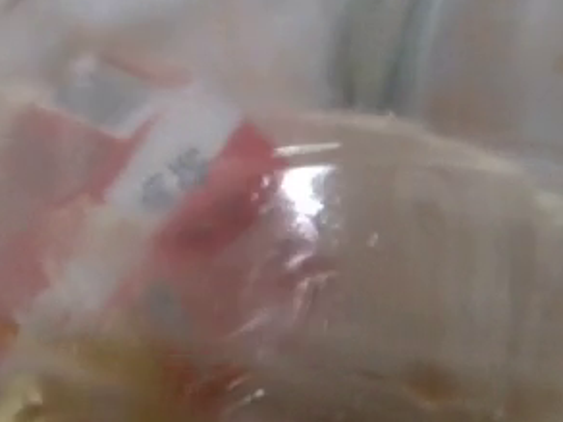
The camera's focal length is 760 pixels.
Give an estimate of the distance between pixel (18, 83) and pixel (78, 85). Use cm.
1.7 centimetres
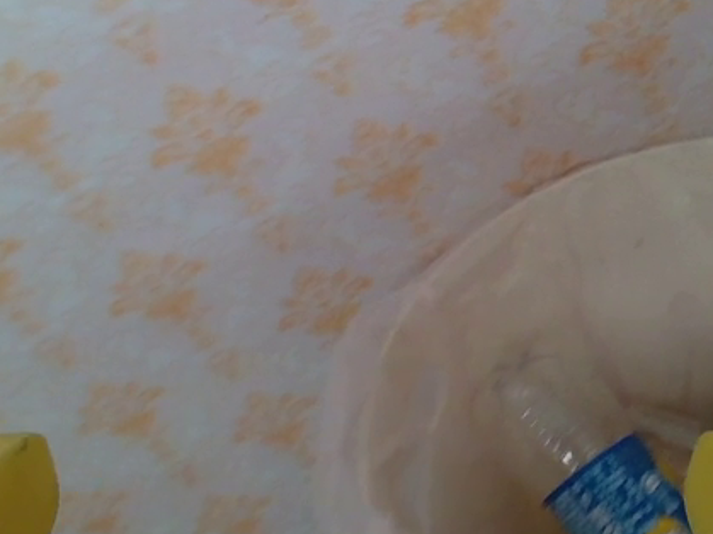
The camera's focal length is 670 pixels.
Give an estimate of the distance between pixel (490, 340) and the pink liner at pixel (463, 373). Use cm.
2.3 centimetres
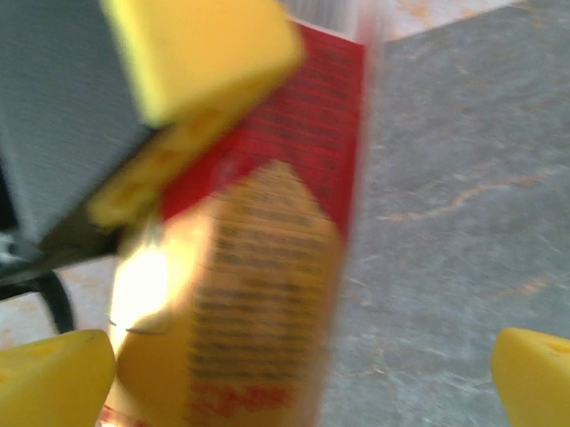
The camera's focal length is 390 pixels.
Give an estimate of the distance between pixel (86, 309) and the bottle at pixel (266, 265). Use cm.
69.7 centimetres
